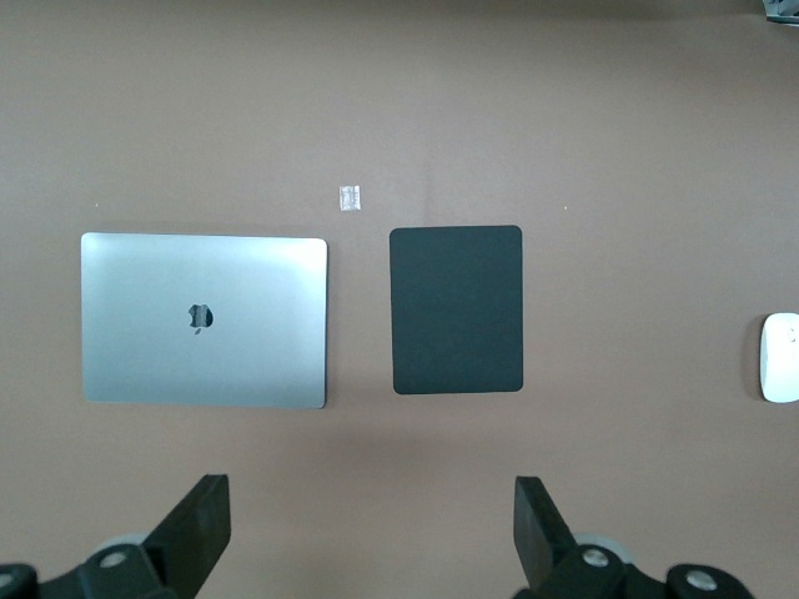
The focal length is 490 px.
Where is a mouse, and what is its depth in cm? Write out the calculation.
Pixel: (779, 357)
Edges: (779, 313), (779, 403)
Apparent size = 403 - 313 = 90 px
Real size ≈ 11.3 cm
Distance from the camera = focal length × real size / apparent size = 490 × 11.3 / 90 = 61.5 cm
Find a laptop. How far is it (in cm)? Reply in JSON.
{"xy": [202, 320], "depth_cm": 59.2}
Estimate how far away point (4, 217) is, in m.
0.593
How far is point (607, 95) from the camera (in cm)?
58.0
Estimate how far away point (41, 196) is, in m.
0.591
